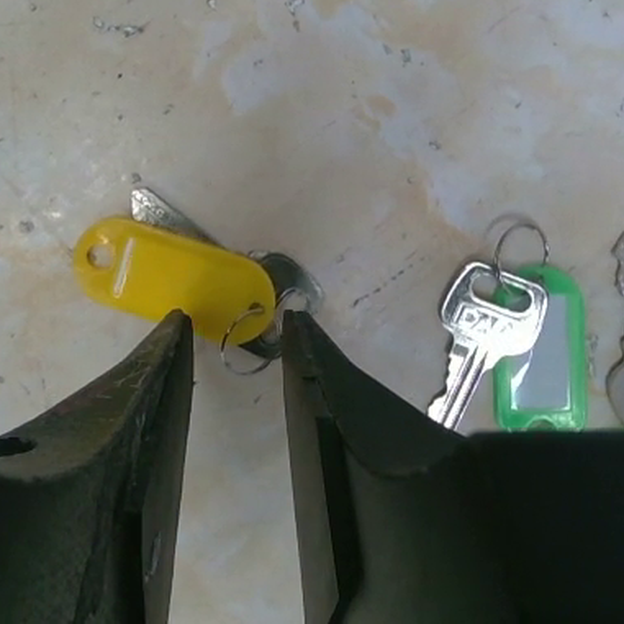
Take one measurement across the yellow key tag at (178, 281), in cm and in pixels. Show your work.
Real span ~ 5.0 cm
Endpoints: (75, 248), (275, 312)
Span in the image = sqrt((275 - 75)**2 + (312 - 248)**2) = 210 px
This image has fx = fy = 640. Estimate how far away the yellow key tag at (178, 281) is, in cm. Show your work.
Depth = focal length * real span / span in the image = 640 * 5.0 / 210 = 15.2 cm
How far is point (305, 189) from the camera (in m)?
0.155
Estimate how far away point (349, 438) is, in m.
0.075
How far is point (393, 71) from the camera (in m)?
0.151
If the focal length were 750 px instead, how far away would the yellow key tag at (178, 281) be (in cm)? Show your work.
Depth = focal length * real span / span in the image = 750 * 5.0 / 210 = 17.9 cm
